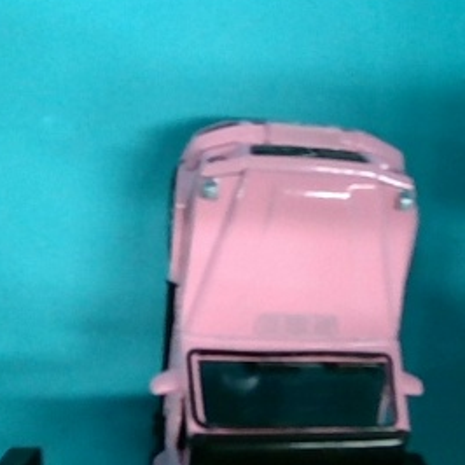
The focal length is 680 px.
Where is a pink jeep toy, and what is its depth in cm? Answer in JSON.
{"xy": [285, 387], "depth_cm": 13.0}
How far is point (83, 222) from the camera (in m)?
0.166
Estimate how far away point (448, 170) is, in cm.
18.0
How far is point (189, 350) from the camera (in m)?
0.129
